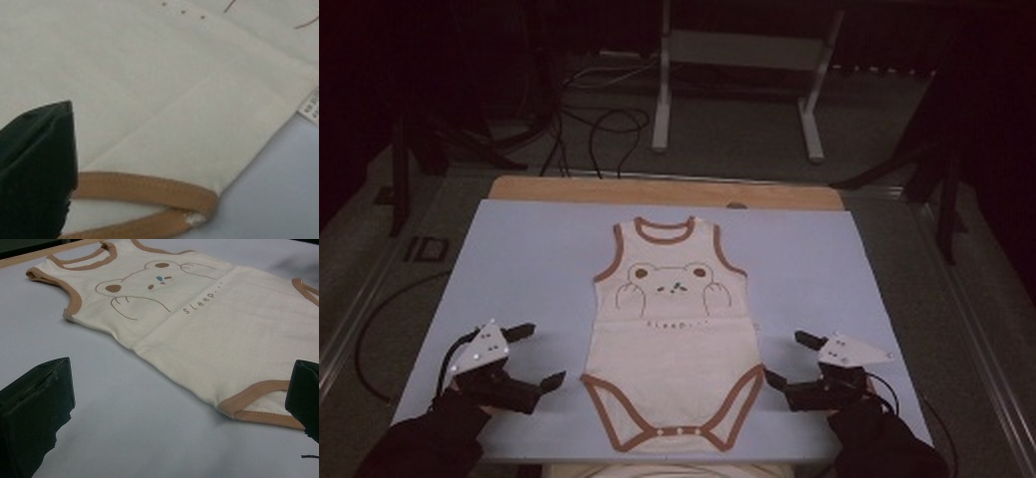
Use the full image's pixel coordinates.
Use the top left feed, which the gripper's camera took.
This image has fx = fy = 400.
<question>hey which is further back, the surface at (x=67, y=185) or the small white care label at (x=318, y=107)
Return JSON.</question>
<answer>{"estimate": "small white care label at (x=318, y=107)"}</answer>
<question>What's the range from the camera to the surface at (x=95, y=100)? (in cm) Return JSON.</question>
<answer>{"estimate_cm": 18.8}</answer>
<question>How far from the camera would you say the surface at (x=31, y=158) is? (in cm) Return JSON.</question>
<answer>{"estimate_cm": 7.6}</answer>
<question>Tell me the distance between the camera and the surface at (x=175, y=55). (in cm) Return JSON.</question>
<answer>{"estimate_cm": 20.5}</answer>
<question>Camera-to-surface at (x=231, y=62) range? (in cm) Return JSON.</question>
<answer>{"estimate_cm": 19.7}</answer>
